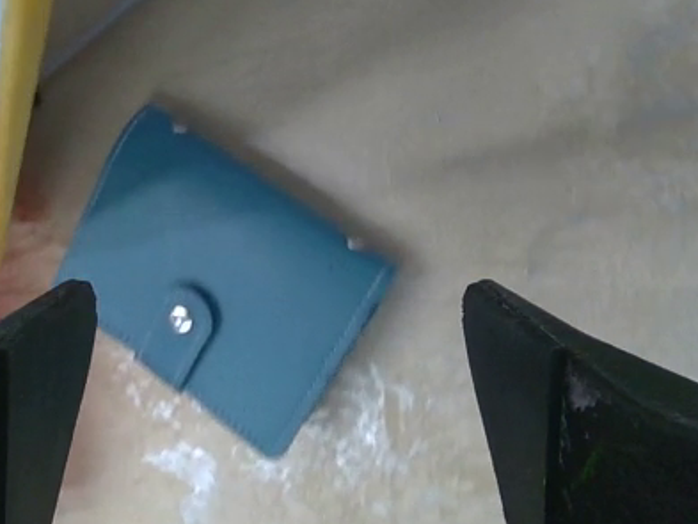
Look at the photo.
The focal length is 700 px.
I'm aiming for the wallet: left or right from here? left
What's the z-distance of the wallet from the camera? 0.228m
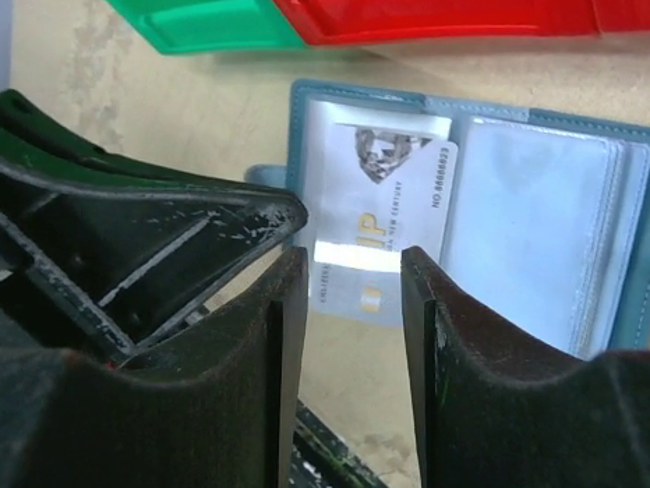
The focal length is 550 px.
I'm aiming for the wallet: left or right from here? right
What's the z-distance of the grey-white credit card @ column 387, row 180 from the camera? 0.232m
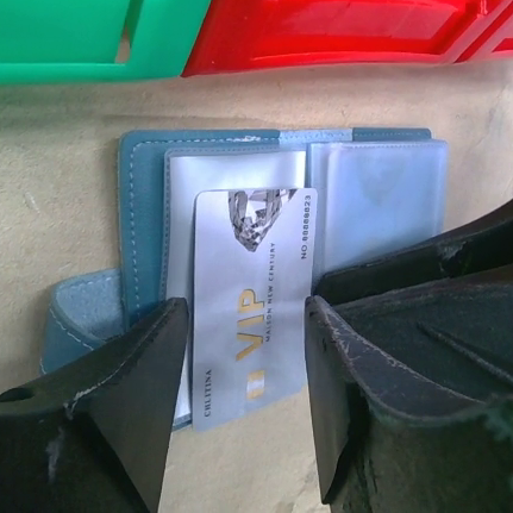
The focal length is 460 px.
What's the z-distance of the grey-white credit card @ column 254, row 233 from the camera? 0.161m
